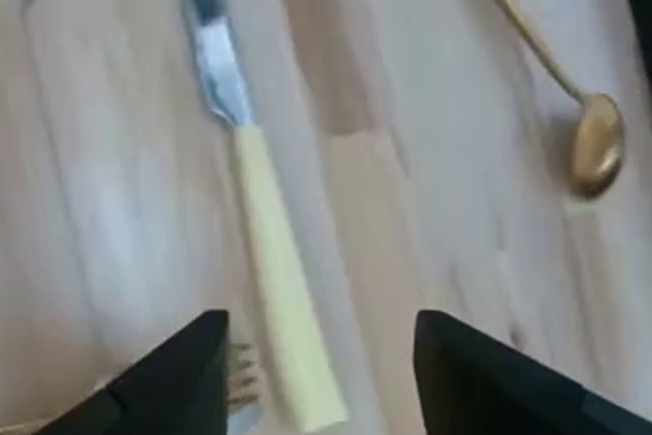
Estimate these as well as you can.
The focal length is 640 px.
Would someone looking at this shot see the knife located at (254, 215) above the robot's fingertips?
Yes.

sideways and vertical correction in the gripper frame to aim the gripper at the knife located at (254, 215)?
17 mm to the left, 22 mm down.

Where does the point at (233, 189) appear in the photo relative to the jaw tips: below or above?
Above.

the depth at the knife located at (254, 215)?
Approx. 233 mm.

